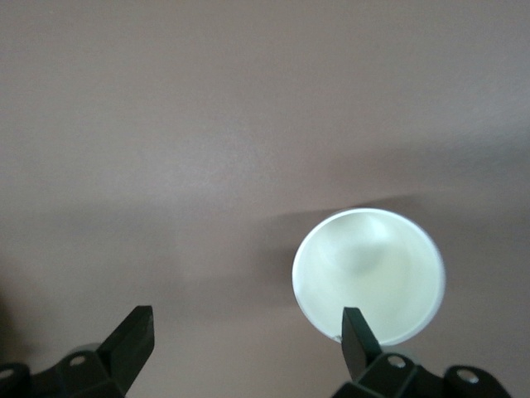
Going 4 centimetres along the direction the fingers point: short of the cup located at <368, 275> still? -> Yes.
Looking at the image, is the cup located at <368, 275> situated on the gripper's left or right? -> Right.
